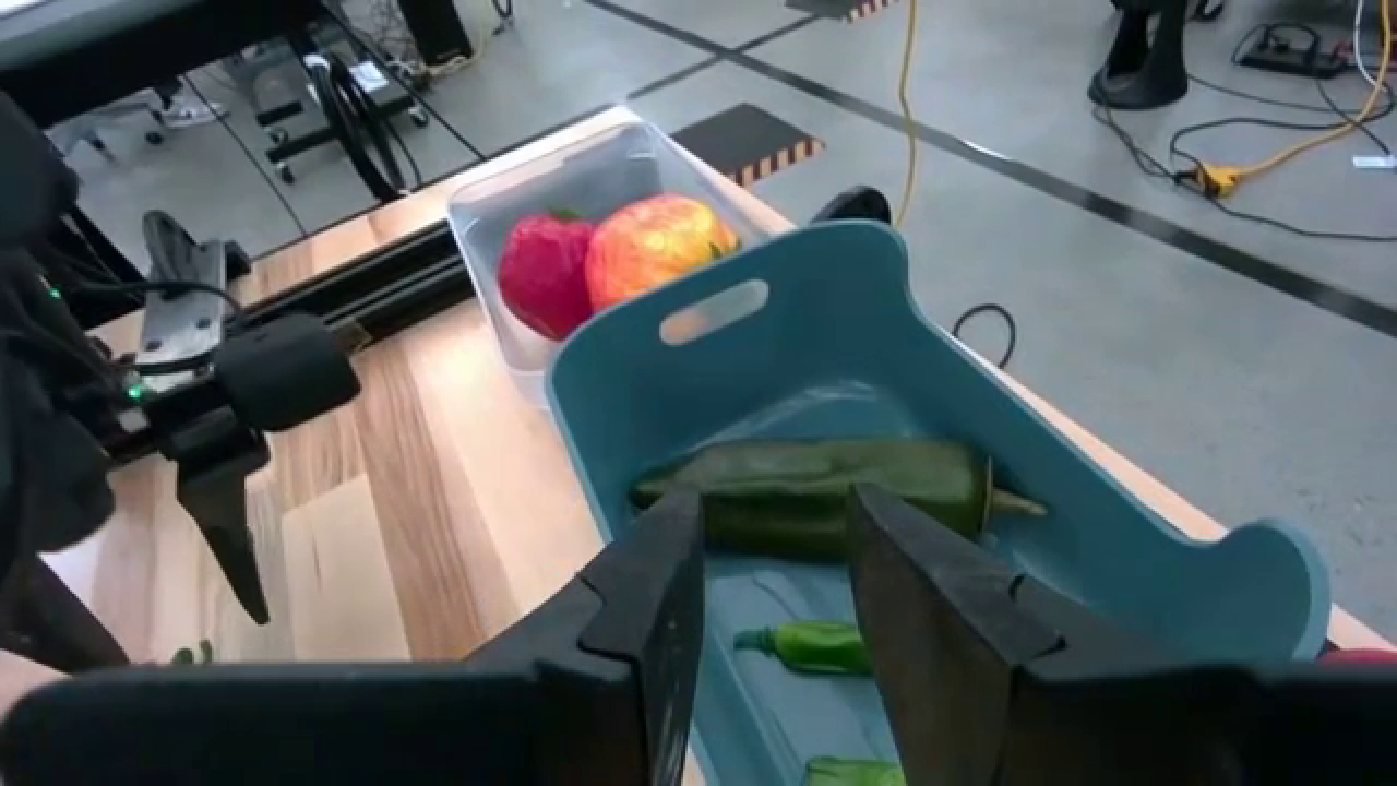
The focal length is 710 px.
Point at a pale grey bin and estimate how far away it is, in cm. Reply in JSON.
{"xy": [572, 186], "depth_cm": 42.0}
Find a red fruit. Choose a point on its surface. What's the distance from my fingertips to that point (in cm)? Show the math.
Where the fingertips would meet: pixel (778, 517), depth ≈ 10.9 cm
Red fruit: pixel (542, 276), depth ≈ 33.8 cm
Forward = object depth - fingertip depth = 33.8 - 10.9 = 22.9 cm
Right of the fingertips ≈ -9.0 cm
Down from the fingertips ≈ -7.6 cm
Straight-line distance = sqrt(forward^2 + right^2 + down^2) = sqrt(22.9^2 + (-9.0)^2 + (-7.6)^2) = 25.8 cm
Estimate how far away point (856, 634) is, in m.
0.236
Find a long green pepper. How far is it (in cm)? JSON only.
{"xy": [813, 492], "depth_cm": 25.2}
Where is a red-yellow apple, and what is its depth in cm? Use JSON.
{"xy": [653, 241], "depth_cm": 30.1}
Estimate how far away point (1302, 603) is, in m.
0.148
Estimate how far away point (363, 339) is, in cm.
42.3
